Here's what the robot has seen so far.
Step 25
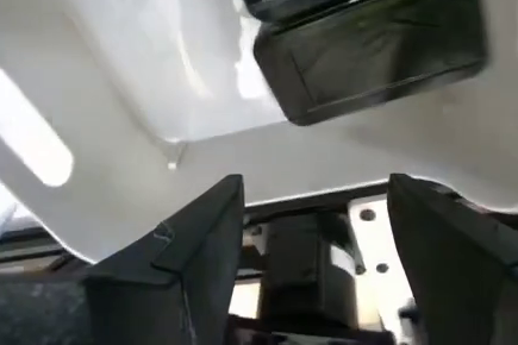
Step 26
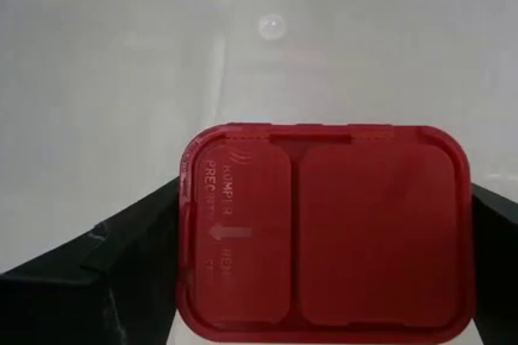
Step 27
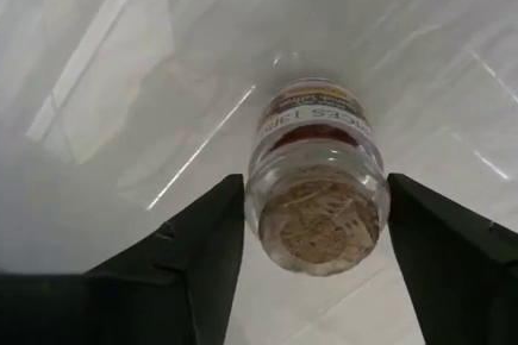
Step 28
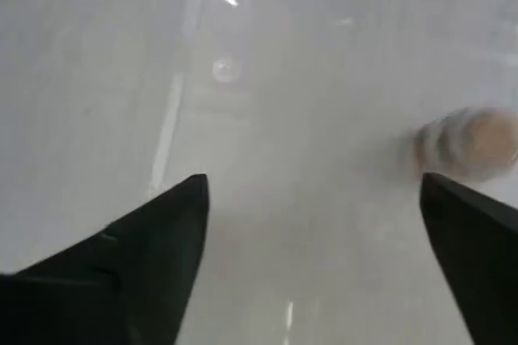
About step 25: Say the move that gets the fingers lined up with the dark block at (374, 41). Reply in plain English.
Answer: Pointing the fingers straight at the dark block at (374, 41) calls for a shift of 12 millimetres to the right and 42 millimetres up.
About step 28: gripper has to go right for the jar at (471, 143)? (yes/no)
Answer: yes
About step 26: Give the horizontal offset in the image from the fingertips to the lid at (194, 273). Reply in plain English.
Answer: With respect to the gripper tips, the lateral displacement of the lid at (194, 273) is 30 millimetres to the left.
